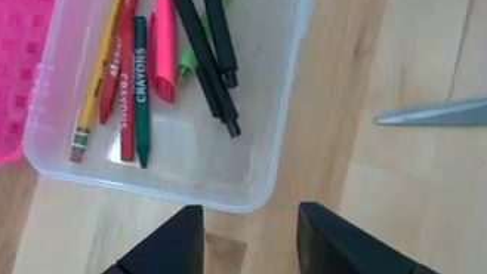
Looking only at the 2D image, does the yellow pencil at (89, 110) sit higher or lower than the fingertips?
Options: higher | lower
higher

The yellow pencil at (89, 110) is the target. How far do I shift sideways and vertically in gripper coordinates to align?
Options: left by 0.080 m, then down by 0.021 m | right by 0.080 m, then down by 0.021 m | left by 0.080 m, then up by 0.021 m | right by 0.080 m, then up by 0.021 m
left by 0.080 m, then down by 0.021 m

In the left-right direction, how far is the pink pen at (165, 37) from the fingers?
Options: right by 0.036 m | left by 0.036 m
left by 0.036 m

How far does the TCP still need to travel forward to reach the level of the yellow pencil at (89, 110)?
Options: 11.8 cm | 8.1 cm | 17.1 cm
17.1 cm

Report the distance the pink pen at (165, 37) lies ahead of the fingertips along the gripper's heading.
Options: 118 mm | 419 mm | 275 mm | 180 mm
180 mm

